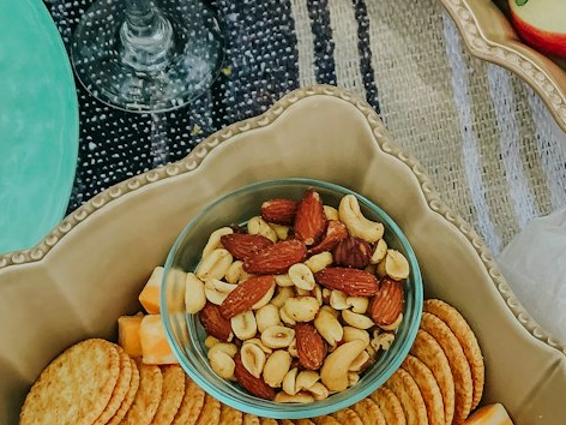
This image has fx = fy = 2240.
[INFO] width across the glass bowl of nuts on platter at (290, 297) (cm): 10.3
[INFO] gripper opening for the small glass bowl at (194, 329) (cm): 10.3
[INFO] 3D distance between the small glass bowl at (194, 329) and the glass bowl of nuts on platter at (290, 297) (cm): 4.0
